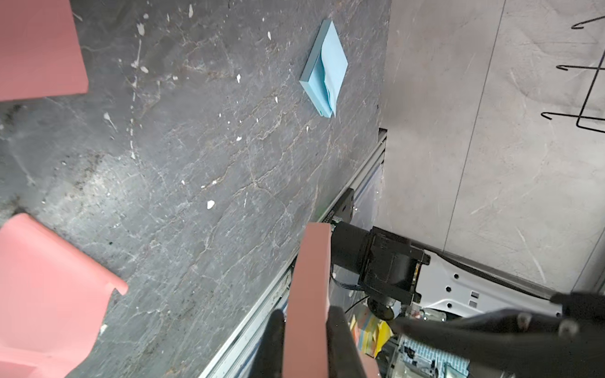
Query: Tell me the distance from the viewpoint to point 157,309. Roughly is fine.
Result: That's 23 cm.
Query: Give me the range from the camera to point 232,174. Roughly is fine.
Result: Approximately 26 cm.
Query: Point 142,375 to point 157,309, how far? Roughly is fine.
Result: approx 5 cm
